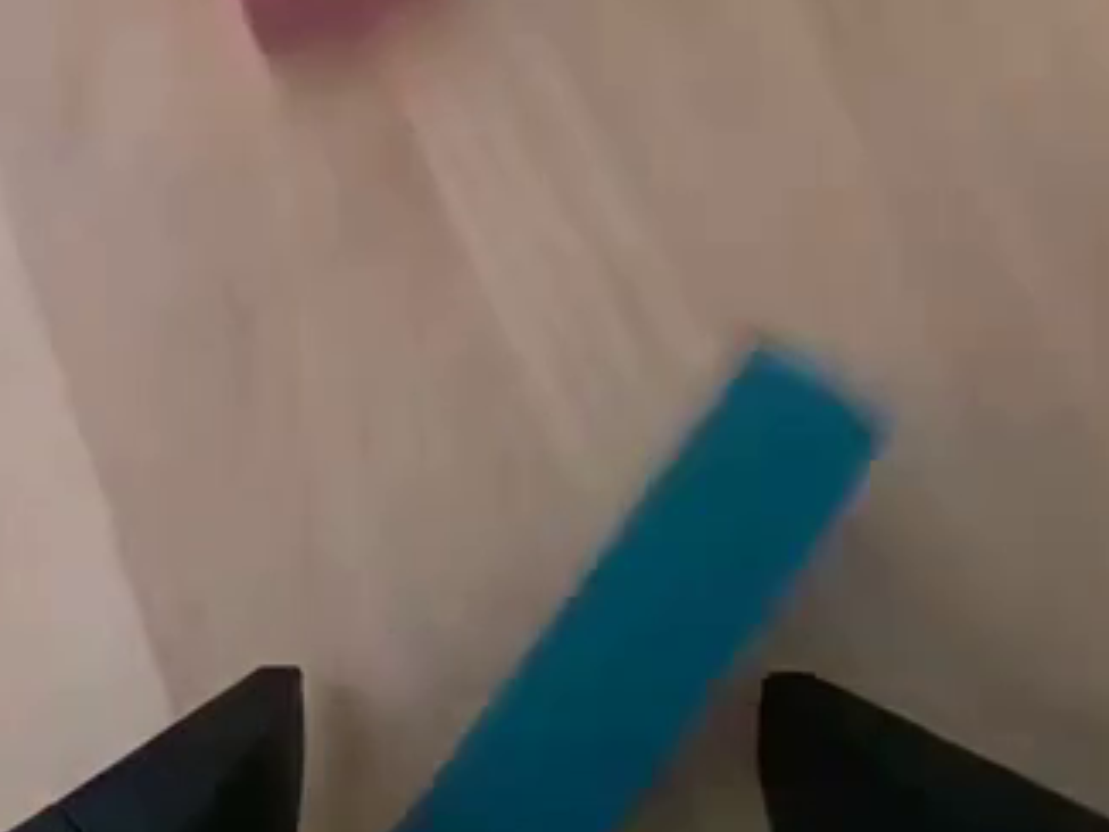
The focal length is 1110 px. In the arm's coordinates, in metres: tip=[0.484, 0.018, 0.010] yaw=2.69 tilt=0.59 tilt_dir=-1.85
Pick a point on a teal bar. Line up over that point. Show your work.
Teal bar: at (588, 717)
Going straight down, the gripper lands at: (544, 731)
Offset right in the image: about 0.004 m
Offset up in the image: about 0.000 m
Image right, in the arm's axes = (cos(yaw), sin(yaw)) = (cos(2.69), sin(2.69)) = (-0.900, 0.436)
Image up, in the arm's axes = (-sin(yaw), cos(yaw)) = (-0.436, -0.900)
Move = offset right * image right + offset up * image up = 0.004 * (-0.900, 0.436) + 0.000 * (-0.436, -0.900) = (-0.004, 0.002) m
Goal = tip + move = (0.484, 0.018) + (-0.004, 0.002) = (0.480, 0.020) m
Length of the move = sqrt((-0.004)^2 + 0.002^2) = 0.004 m
Already lined up (within 0.02 m)? 0.004 < 0.02, so yes
